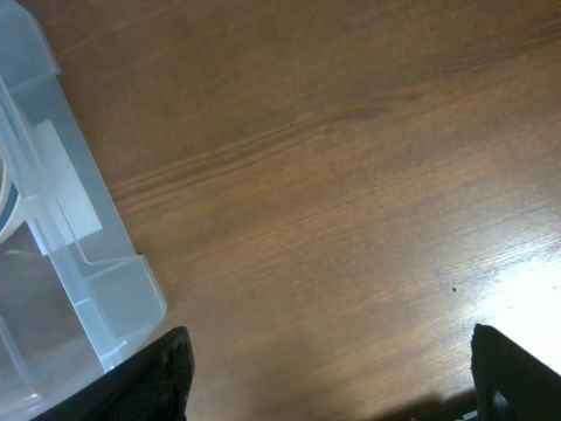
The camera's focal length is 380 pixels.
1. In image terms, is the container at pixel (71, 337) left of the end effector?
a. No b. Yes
b. Yes
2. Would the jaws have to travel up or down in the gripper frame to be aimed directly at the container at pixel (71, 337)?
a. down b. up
a. down
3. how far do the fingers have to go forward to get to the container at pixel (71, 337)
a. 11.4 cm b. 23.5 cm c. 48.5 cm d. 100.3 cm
b. 23.5 cm
